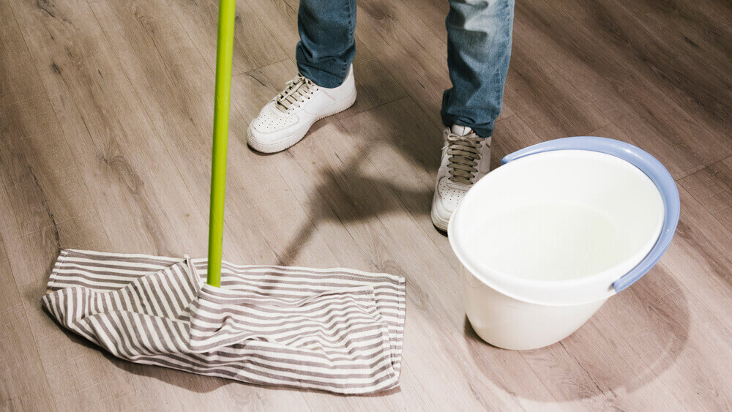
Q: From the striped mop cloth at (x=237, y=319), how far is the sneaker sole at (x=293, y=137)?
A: Around 1.4 ft
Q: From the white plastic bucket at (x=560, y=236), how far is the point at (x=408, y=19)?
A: Around 2.6 ft
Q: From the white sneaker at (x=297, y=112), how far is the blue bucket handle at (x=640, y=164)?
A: Around 2.2 ft
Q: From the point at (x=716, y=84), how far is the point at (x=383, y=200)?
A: Around 2.6 ft
